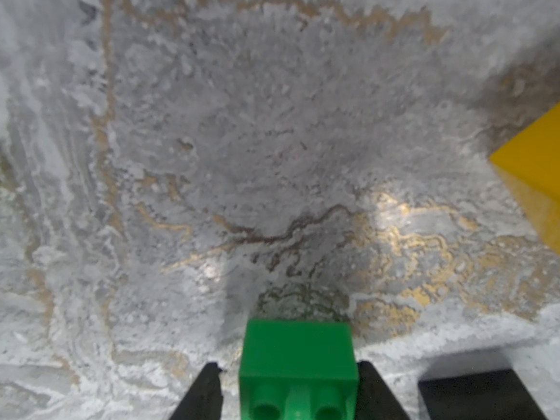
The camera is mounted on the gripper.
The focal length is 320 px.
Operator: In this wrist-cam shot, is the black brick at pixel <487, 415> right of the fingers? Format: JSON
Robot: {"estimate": true}
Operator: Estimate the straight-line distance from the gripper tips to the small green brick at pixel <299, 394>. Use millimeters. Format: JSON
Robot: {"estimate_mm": 12}
